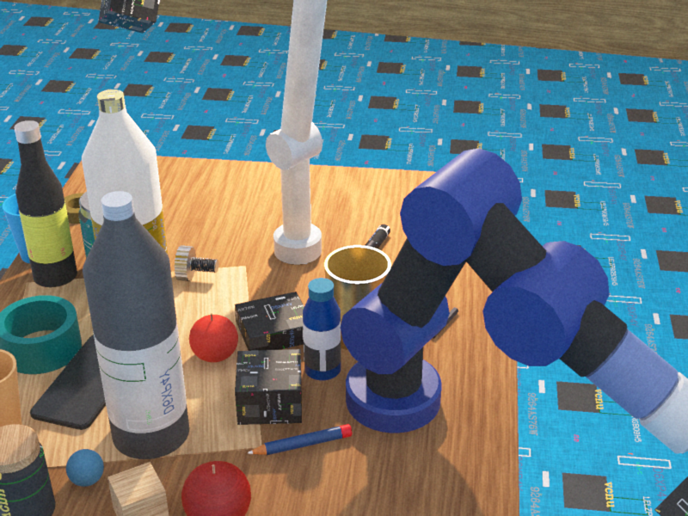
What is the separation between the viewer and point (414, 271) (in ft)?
3.56

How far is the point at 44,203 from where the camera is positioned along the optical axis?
1376 millimetres

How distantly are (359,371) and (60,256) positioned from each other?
0.46 meters

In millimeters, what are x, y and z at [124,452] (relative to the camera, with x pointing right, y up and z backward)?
(-245, -217, -1181)

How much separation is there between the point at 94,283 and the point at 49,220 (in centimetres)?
37.3

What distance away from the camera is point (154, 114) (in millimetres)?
3525

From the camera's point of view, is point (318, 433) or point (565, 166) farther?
point (565, 166)

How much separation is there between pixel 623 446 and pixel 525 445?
20.6cm

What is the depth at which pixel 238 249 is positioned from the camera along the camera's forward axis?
5.006 ft

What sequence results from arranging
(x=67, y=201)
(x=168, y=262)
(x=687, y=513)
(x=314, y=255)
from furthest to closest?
(x=67, y=201) > (x=314, y=255) > (x=168, y=262) > (x=687, y=513)

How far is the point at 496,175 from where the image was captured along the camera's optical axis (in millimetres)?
1033

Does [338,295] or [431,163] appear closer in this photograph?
[338,295]

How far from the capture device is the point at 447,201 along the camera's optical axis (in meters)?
1.00

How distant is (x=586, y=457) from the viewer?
2203 millimetres

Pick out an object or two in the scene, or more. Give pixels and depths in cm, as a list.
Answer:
- bottle (136,334): 107.9 cm
- bolt (192,263): 144.2 cm

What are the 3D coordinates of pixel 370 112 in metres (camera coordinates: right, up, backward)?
(0.087, 0.486, -3.532)

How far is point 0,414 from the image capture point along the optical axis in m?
1.16

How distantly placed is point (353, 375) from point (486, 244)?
310mm
